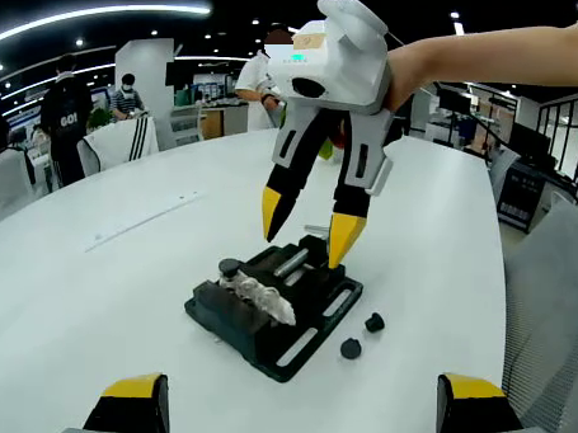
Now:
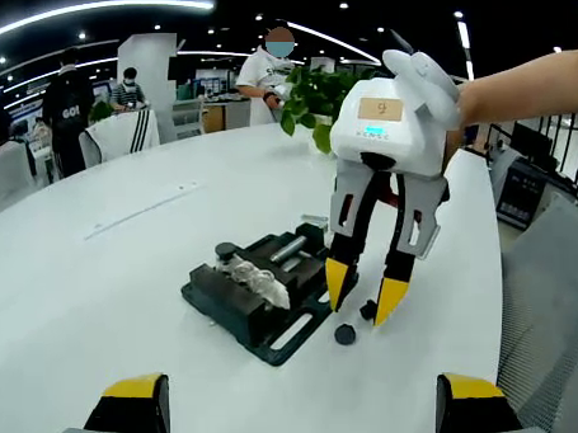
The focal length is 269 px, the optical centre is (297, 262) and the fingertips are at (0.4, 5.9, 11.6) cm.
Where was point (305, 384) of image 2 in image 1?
[309, 397]
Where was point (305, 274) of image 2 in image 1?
[309, 288]
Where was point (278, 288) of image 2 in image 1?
[284, 305]
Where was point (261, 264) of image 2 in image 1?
[265, 280]
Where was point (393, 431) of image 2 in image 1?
out of view
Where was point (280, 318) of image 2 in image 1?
[285, 334]
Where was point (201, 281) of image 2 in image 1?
[204, 297]
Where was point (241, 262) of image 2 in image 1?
[246, 278]
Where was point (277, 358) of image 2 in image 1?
[283, 375]
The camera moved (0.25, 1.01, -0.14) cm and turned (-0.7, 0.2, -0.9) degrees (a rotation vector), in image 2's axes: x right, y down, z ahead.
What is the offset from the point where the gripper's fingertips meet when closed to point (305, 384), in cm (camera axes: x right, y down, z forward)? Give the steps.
Match in image 1: (309, 397)
Lens distortion: too large to triangulate
Depth by eye: about 19.4 cm
Right of the camera: about 0.6 cm
Down from the camera: about 9.5 cm
Offset = (right, down, depth) - fingertips = (0.6, 9.5, 19.4) - (0.4, 5.9, 11.6) = (0.2, 3.6, 7.8) cm
Between the fingers? no
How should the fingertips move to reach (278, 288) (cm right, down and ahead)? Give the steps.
Match in image 1: (284, 305)
Lens distortion: small
Without the rotation = (284, 305) rotated by (0.7, -0.2, 0.9) degrees = (282, 301)
Shift in y = 301 - 288 = 13 px
Pixels from centre = 301 - 262 = 39 px
Depth = (focal length * move down - pixels from centre * move ahead) / shift = (269 * 1.01 - 39 * (-0.14)) / 13 = (271.69 - (-5.46)) / 13 = 277.15 / 13 = 21.3 cm
Right of the camera = (x - centre x) * depth / focal length = (278 - 297) * 21.3 / 269 = -1.5 cm
Down from the camera = (y - centre y) * depth / focal length = (288 - 262) * 21.3 / 269 = 2.1 cm
Offset = (right, down, depth) - fingertips = (-1.5, 2.1, 21.3) - (0.4, 5.9, 11.6) = (-1.9, -3.8, 9.7) cm
Between the fingers? no
